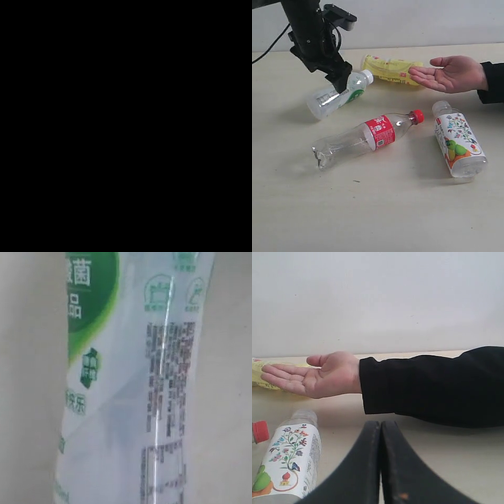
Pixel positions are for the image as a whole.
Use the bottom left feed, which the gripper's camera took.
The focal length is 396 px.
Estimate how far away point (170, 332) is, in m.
0.148
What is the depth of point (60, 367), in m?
0.218
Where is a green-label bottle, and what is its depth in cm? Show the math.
Location: (132, 359)
Opposite edges: (68, 351), (195, 356)
Apparent span = √((195 - 68)² + (356 - 351)²) = 127 px
Physical span ≈ 5.1 cm
Depth = focal length × physical span / apparent span = 396 × 5.1 / 127 = 15.9 cm
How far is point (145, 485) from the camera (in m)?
0.153
